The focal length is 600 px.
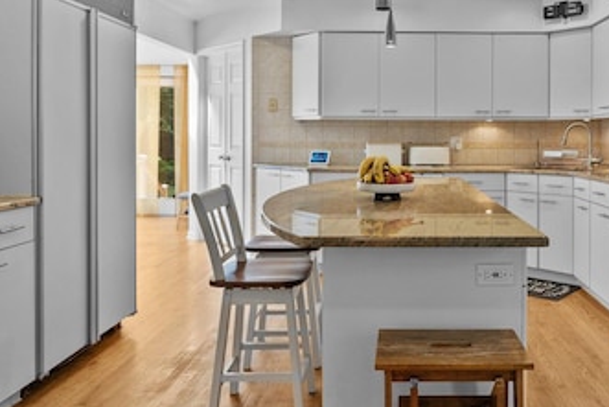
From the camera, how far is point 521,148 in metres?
5.63

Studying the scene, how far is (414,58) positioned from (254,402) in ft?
11.7

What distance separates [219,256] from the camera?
253 cm

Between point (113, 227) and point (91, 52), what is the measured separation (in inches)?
39.8

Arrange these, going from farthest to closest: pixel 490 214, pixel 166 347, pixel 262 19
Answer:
pixel 262 19
pixel 166 347
pixel 490 214

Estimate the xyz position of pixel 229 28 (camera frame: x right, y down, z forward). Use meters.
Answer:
(-0.78, -1.87, 6.47)

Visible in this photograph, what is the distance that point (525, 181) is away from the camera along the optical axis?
4923mm

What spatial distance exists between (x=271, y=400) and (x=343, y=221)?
1.21 meters

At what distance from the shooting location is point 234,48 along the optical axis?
255 inches

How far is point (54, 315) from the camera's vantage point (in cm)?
323

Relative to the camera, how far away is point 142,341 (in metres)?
3.79

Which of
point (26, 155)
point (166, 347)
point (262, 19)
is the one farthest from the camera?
point (262, 19)

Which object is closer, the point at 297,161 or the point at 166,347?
the point at 166,347

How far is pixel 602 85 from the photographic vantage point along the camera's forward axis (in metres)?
4.59

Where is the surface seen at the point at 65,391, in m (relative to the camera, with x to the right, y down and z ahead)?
(-1.10, 0.87, 3.13)

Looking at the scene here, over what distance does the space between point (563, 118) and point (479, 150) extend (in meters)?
0.89

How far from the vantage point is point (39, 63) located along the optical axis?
10.0 ft

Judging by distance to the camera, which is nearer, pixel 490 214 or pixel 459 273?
pixel 459 273

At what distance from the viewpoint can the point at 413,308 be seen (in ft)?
6.19

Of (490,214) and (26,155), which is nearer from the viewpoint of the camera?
(490,214)

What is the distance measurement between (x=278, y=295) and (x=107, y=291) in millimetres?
1603

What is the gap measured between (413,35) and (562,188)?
194cm

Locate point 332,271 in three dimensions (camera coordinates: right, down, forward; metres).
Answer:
(0.09, 0.21, 1.91)
